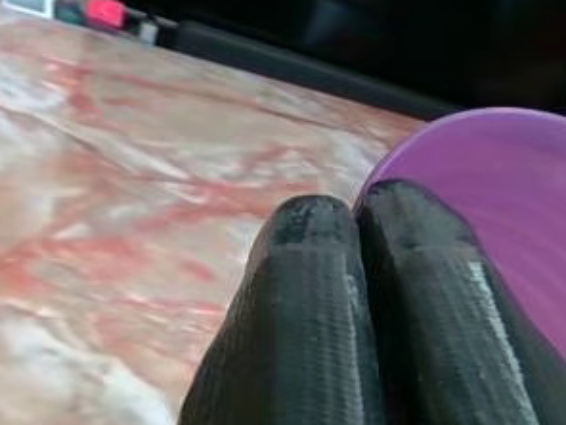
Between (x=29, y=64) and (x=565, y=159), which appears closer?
(x=565, y=159)

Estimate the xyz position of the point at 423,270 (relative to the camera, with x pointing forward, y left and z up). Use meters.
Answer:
(0.073, -0.013, -0.005)

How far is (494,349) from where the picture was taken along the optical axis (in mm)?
64

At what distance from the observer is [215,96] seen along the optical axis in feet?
2.76

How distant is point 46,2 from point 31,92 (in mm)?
716

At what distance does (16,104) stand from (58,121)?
0.133ft

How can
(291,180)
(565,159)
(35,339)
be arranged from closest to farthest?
(565,159) → (35,339) → (291,180)

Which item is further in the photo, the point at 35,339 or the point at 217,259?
the point at 217,259

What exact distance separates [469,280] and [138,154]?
1.911ft

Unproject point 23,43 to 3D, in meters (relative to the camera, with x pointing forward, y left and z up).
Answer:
(0.807, 0.273, 0.179)

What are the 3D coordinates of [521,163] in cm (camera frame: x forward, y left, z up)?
(14.0, -4.4, 0.9)

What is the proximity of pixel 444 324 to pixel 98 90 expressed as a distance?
2.340 ft

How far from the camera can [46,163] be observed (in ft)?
1.86

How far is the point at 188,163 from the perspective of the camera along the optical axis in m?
0.65

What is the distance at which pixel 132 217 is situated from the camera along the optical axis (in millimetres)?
535

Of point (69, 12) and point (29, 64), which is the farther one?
point (69, 12)

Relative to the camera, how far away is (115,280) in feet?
1.50

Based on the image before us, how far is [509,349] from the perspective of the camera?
6.4 centimetres

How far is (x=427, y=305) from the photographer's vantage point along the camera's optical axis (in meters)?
0.07

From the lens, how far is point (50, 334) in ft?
1.30

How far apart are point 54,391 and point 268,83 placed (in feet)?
2.16

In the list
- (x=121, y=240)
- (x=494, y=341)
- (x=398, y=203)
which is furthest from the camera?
(x=121, y=240)

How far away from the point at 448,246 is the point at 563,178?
7.4 cm
